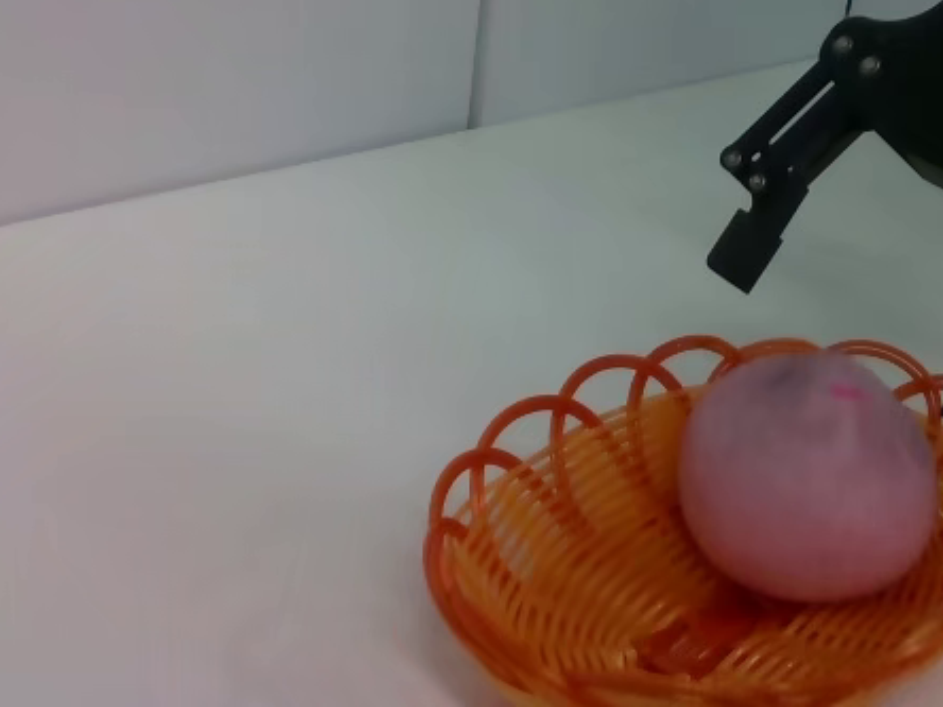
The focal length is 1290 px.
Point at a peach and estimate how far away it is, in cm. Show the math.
Location: (808, 476)
Endpoints: (677, 494), (934, 462)
Size in the image = sqrt((934 - 677)^2 + (494 - 462)^2) = 259 px
True size ≈ 6.4 cm
Depth = focal length * true size / size in the image = 1290 * 6.4 / 259 = 31.9 cm
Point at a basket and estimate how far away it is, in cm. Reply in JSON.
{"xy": [532, 582], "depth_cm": 29.5}
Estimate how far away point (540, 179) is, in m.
0.589
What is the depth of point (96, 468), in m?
0.339
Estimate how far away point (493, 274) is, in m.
0.484
